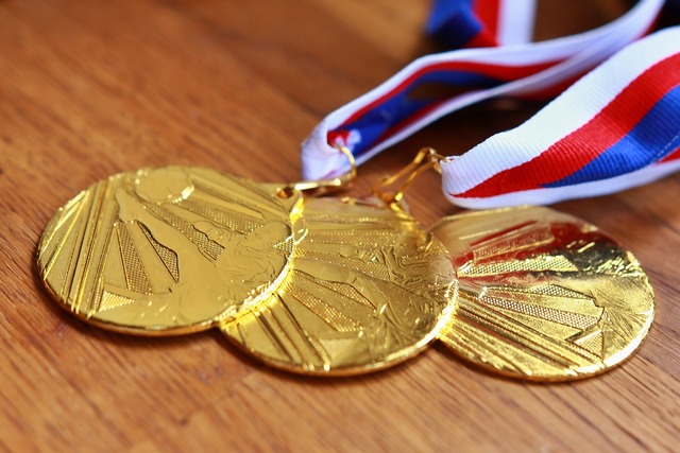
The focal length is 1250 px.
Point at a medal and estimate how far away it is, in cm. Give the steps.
Pixel: (167, 249)
Edges: (39, 266), (290, 232)
Size in pixels = √((290 - 39)² + (266 - 232)²) = 253 px
Physical size ≈ 5.0 cm
Distance from the camera = focal length · physical size / size in pixels = 1250 · 5.0 / 253 = 24.7 cm
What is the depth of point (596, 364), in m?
0.24
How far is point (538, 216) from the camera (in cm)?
26.6
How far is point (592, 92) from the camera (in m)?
0.27
